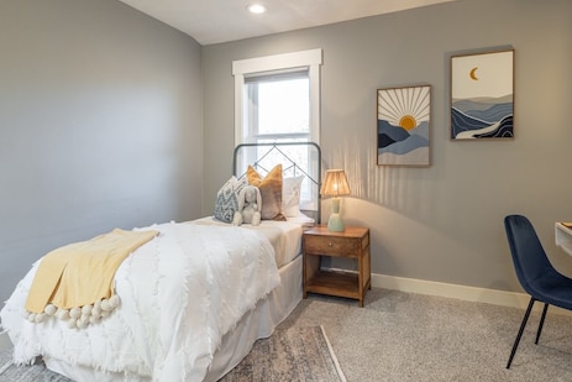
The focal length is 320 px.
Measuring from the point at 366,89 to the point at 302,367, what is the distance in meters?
2.31

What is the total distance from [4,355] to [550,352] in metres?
3.35

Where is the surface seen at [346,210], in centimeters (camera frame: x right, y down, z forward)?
(60, 18, 312)

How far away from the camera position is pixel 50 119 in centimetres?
232

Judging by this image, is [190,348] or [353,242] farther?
[353,242]

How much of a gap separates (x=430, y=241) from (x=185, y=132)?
2722 millimetres

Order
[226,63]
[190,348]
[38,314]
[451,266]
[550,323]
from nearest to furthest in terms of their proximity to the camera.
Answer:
1. [190,348]
2. [38,314]
3. [550,323]
4. [451,266]
5. [226,63]

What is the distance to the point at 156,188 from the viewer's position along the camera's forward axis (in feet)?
10.6

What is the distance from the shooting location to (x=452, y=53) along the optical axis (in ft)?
8.46

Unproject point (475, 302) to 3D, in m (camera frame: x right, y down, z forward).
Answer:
(1.57, 0.91, 2.66)

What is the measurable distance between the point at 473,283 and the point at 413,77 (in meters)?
1.84

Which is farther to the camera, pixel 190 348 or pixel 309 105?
pixel 309 105

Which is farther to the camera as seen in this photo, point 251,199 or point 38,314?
point 251,199

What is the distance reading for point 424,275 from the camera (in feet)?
9.39

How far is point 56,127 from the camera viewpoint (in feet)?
7.72

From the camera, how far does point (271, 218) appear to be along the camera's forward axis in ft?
9.38

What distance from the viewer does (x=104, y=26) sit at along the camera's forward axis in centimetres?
262

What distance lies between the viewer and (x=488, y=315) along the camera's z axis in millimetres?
2433

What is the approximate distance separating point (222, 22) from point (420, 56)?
1919 mm

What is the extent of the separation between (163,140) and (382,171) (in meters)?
2.20

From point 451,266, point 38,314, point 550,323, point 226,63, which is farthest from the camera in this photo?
point 226,63

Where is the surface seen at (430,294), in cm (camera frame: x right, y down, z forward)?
(127, 90, 283)

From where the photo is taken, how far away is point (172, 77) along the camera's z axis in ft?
10.9
